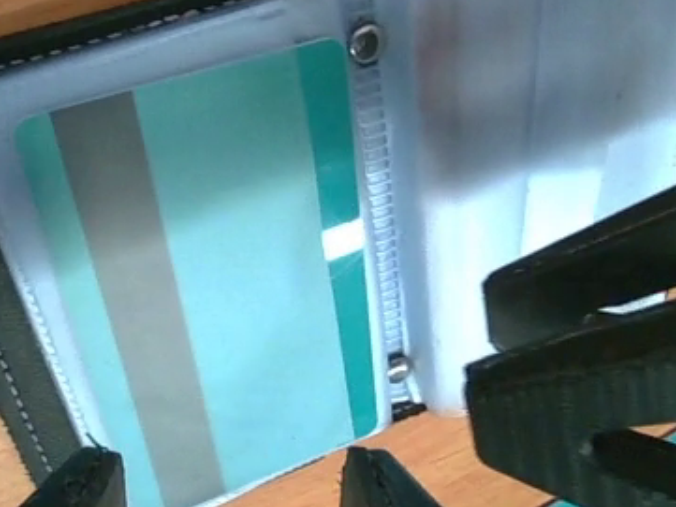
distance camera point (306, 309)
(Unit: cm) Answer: approximately 13.9 centimeters
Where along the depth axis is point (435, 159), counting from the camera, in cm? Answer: approximately 13.6 centimeters
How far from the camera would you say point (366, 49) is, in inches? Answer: approximately 4.8 inches
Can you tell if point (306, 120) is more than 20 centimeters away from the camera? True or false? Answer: false
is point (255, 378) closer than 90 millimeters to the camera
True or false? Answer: false
